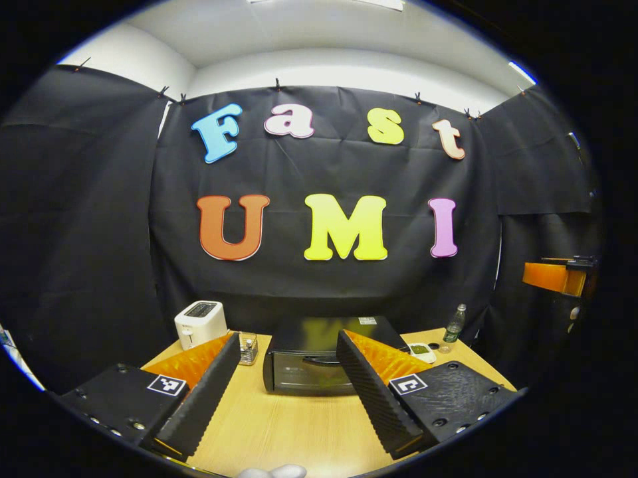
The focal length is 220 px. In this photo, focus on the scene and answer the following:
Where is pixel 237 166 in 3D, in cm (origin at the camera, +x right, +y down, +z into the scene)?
(-32.4, -34.3, 77.5)

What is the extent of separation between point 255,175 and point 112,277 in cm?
73.8

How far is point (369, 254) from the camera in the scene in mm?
805

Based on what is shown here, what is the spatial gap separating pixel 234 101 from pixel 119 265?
990mm

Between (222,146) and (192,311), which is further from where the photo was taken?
(222,146)

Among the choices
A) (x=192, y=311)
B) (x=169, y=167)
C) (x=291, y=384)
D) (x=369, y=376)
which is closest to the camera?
(x=369, y=376)

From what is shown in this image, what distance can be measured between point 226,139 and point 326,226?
0.61m

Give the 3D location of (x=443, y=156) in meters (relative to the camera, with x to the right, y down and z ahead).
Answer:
(0.620, -0.452, 0.829)

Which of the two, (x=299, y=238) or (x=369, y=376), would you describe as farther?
(x=299, y=238)

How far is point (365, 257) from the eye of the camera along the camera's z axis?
0.80 m

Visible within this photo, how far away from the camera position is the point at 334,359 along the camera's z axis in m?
0.36

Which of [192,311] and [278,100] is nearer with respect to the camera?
[192,311]

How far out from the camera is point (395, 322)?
31.61 inches

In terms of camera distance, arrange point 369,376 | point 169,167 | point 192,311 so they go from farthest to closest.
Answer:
point 169,167 → point 192,311 → point 369,376

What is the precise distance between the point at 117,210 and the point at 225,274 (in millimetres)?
537

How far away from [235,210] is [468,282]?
1120mm

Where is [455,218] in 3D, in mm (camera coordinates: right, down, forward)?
(627, -107, 818)

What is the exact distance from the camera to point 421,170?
808 mm

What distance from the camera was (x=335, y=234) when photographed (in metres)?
0.80

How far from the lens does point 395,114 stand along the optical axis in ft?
2.71

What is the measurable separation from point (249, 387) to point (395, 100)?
4.745ft

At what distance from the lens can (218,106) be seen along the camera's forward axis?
75.9 centimetres

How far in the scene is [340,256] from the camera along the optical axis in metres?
0.80
